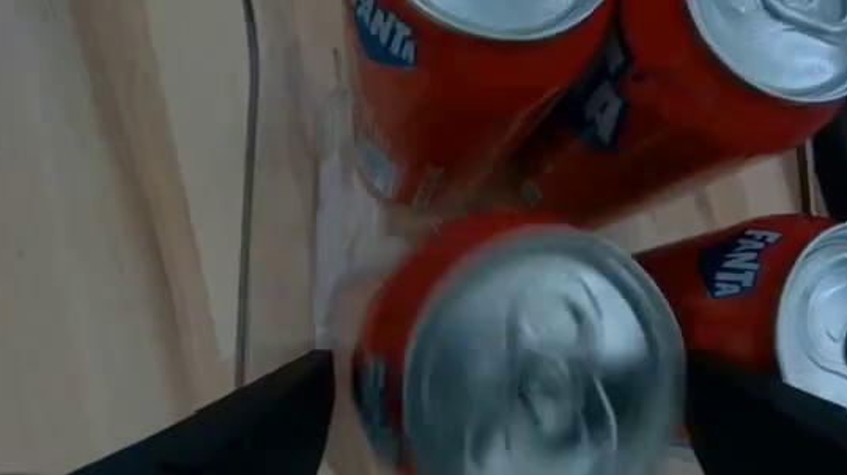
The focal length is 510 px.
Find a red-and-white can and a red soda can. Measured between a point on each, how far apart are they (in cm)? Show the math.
Red-and-white can: pixel (521, 351), depth ≈ 8.7 cm
Red soda can: pixel (465, 60), depth ≈ 10.5 cm
Gap in the image plane ≈ 5.8 cm
Depth gap = 10.5 - 8.7 = 1.8 cm
Total distance = √(gap in the image plane² + depth gap²) = √(5.8² + 1.8²) = 6.1 cm
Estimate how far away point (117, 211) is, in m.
0.203
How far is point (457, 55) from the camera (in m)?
0.104
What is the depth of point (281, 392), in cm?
8.2
